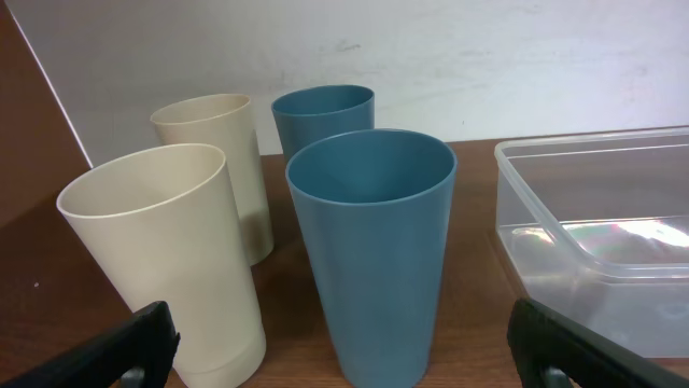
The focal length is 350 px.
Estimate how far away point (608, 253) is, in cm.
33.9
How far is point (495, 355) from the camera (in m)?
0.263
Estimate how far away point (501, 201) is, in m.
0.356
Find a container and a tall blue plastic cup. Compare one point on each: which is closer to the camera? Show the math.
Container: at (592, 225), depth ≈ 37.6 cm
Tall blue plastic cup: at (371, 177), depth ≈ 24.0 cm
Depths: 24.0 < 37.6
Answer: tall blue plastic cup
